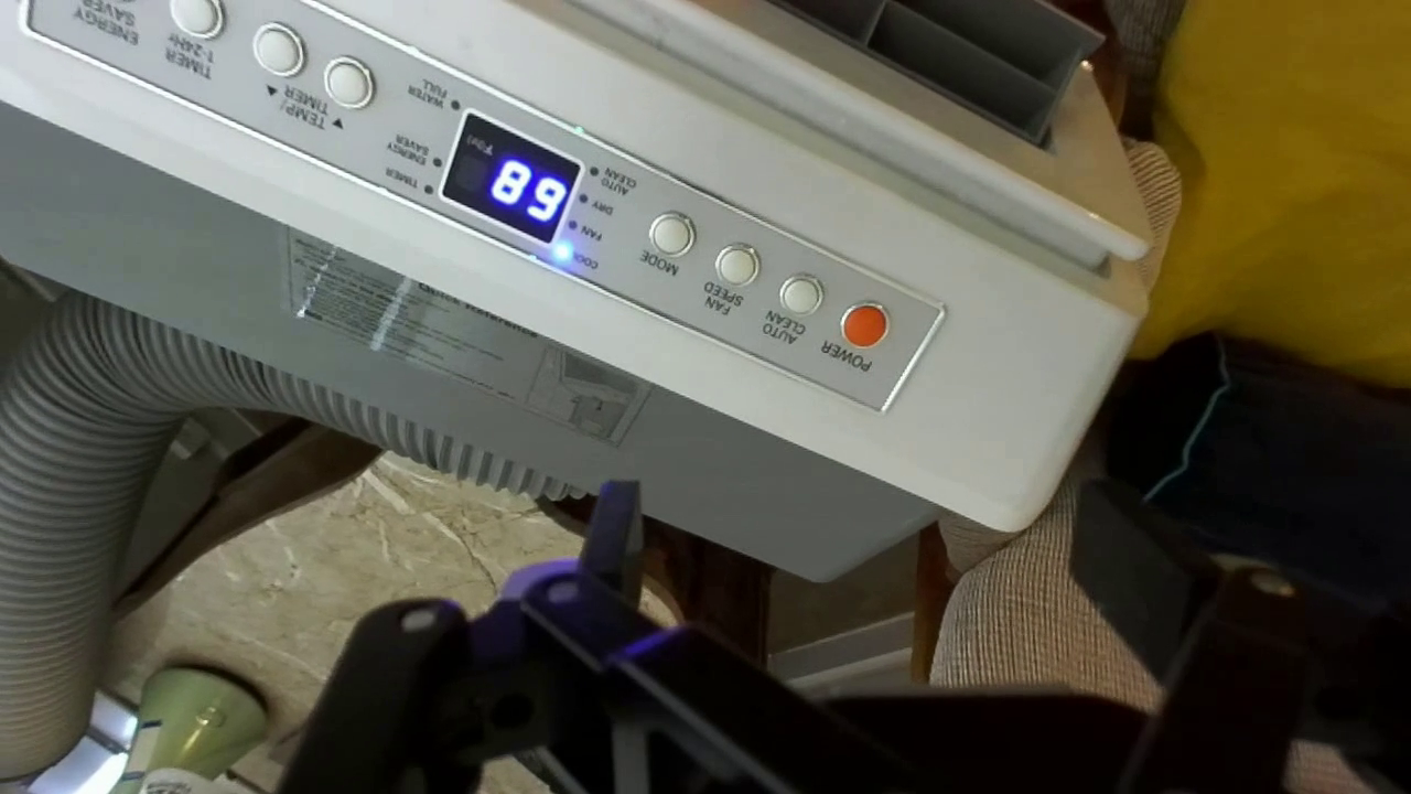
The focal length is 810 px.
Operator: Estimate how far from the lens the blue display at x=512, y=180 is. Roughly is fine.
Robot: Its depth is about 28 cm.
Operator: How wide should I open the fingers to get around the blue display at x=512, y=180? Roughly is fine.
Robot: About 4 cm.
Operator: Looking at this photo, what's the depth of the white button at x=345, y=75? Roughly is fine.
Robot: It's roughly 26 cm from the lens.
